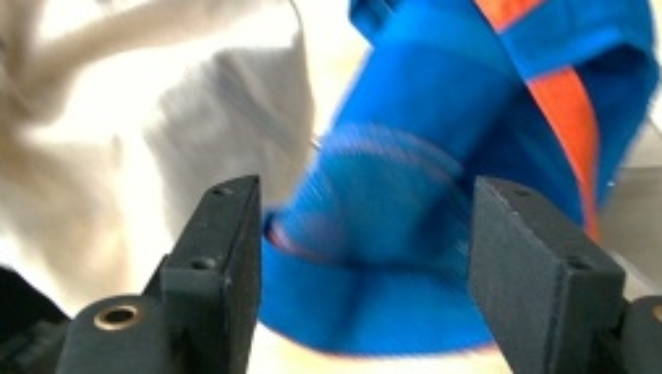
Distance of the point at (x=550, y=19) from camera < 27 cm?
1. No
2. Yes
2
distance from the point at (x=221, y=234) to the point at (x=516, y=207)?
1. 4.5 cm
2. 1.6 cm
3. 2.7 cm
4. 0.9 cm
1
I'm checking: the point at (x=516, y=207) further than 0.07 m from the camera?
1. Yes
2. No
1
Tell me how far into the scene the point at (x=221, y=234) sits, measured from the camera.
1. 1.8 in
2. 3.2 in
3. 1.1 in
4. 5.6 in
2
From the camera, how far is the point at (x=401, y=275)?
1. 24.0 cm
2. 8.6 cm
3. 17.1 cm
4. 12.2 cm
3
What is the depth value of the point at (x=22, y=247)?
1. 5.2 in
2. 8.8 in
2
